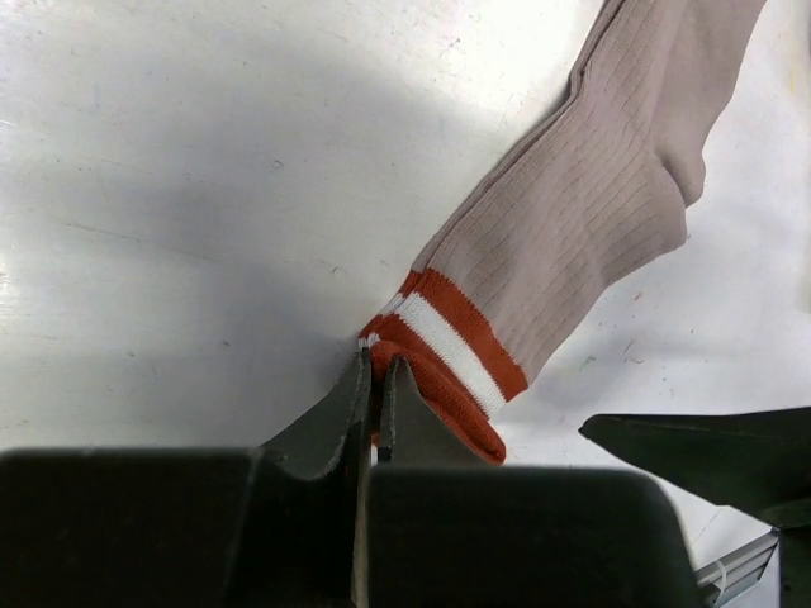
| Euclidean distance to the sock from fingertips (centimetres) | 10.1 |
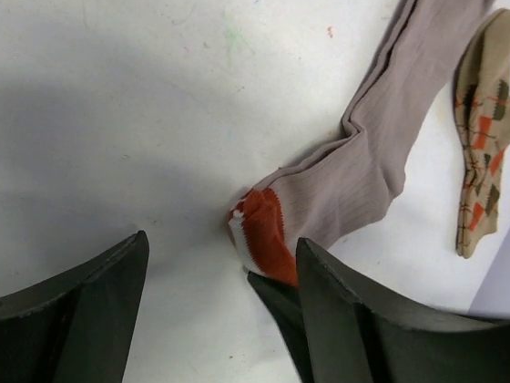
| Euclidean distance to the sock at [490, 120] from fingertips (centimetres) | 33.1 |
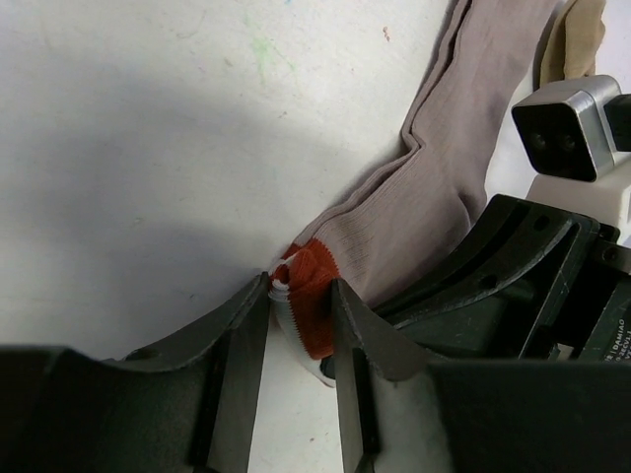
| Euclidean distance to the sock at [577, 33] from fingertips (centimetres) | 24.7 |
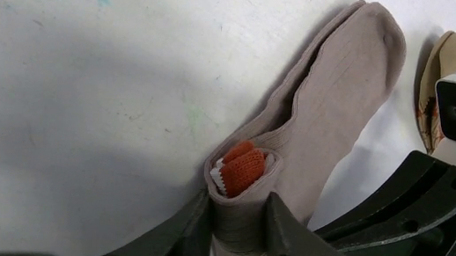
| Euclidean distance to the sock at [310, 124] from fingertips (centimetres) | 6.6 |
